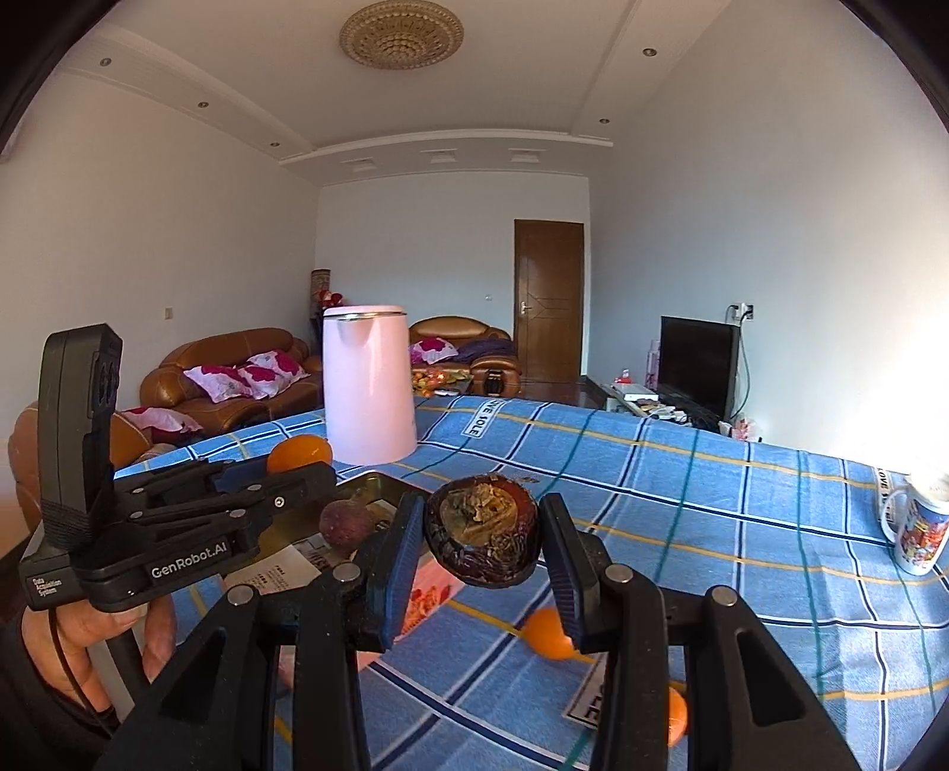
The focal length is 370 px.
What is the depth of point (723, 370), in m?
1.365
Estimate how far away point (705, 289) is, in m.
1.718
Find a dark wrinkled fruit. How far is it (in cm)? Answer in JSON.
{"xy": [482, 531], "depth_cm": 10.2}
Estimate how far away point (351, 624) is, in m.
0.062
